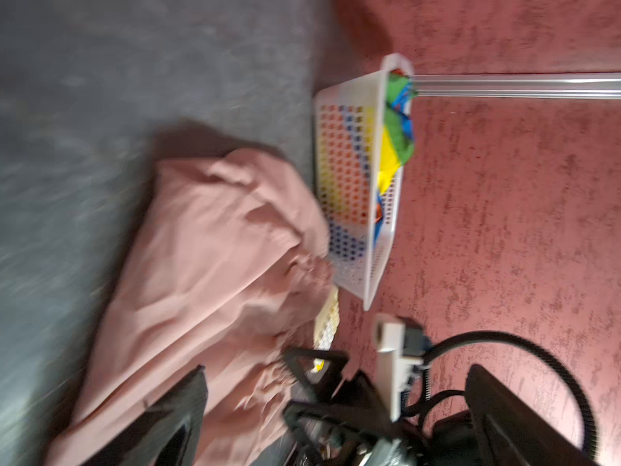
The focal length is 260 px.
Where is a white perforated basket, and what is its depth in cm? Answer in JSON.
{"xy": [348, 105], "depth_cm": 32.7}
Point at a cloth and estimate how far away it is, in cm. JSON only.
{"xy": [226, 279], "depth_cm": 19.7}
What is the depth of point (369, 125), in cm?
31.6
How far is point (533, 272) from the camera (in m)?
0.576
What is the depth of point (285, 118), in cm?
30.7
